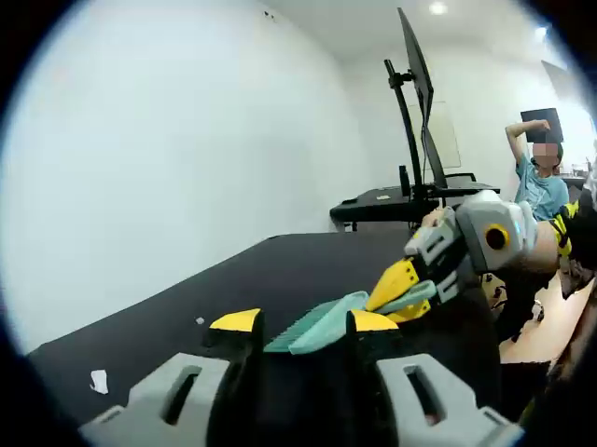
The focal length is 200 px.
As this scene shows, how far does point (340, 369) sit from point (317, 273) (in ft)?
0.810

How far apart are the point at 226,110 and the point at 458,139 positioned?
2.279 meters

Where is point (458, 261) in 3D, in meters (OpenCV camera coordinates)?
(0.159, 0.038, 0.153)

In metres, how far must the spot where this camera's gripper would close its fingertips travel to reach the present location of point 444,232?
0.151

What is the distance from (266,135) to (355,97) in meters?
1.655

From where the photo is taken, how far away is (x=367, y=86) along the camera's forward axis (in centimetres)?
176.9

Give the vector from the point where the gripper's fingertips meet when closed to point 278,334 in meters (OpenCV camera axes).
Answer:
(-0.030, 0.098, 0.111)

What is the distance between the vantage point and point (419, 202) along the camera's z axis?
76.0 centimetres

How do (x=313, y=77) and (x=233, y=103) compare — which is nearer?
(x=233, y=103)

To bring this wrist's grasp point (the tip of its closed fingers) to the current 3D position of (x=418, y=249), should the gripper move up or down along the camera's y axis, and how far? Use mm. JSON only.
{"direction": "up", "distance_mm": 28}

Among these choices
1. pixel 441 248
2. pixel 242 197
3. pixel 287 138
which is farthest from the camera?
pixel 287 138

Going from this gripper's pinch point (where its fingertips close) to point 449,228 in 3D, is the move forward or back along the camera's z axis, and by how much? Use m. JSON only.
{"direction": "forward", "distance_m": 0.033}

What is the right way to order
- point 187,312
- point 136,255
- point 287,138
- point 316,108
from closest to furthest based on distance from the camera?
point 187,312, point 136,255, point 287,138, point 316,108

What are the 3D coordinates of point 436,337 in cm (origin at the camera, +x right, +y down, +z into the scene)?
(15.3, 13.0, 16.0)

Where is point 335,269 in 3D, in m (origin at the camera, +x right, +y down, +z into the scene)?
(0.068, 0.095, 0.404)

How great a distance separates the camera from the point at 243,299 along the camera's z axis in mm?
350

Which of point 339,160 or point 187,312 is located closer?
point 187,312

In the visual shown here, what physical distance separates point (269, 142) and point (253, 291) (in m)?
0.688

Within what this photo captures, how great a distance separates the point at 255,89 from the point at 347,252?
823mm

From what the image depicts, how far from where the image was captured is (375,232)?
0.593m

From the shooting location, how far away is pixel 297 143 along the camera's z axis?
1.001 metres

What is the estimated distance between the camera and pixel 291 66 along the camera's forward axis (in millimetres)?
976

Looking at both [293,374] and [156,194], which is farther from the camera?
[156,194]

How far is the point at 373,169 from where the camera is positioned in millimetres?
2057

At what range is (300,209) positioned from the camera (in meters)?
1.009

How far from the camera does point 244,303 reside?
334 mm

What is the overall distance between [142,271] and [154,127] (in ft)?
1.381
